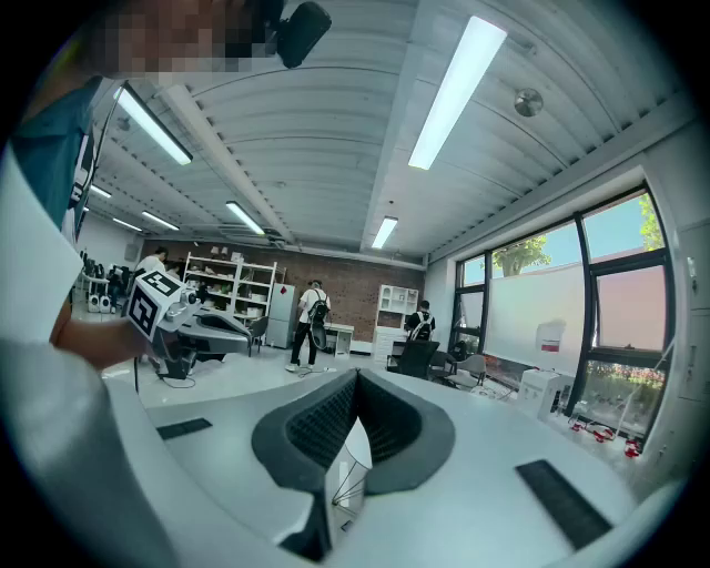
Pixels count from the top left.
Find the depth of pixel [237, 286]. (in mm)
Roughly 4250 mm.
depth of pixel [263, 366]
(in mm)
Pixel [263, 366] sits about 2876 mm away.
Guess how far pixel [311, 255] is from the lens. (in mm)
Roughly 5143 mm.
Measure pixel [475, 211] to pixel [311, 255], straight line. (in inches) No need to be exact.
Close to 175 in.
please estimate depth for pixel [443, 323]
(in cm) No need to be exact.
394 cm or so.
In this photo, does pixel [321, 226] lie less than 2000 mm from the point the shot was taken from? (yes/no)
No.
